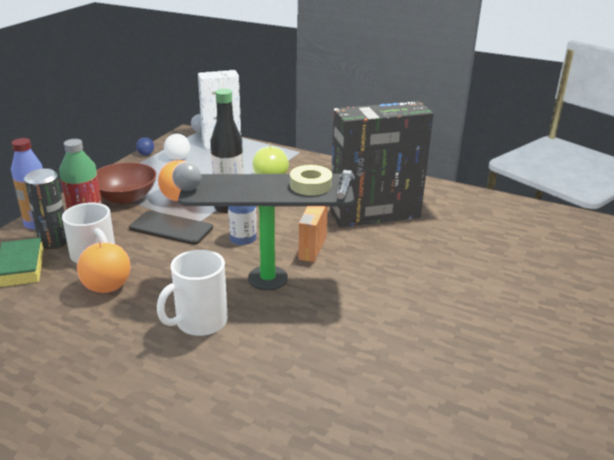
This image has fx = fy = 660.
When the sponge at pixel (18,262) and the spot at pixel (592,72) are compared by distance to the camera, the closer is the sponge at pixel (18,262).
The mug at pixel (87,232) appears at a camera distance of 1.07 metres.
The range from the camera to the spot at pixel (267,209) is 0.99 metres.
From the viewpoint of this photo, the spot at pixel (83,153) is 1.15 metres away.
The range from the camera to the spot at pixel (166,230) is 1.18 metres.
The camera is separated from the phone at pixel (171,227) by 1.19 metres.
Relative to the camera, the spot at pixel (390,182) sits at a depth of 1.20 metres.
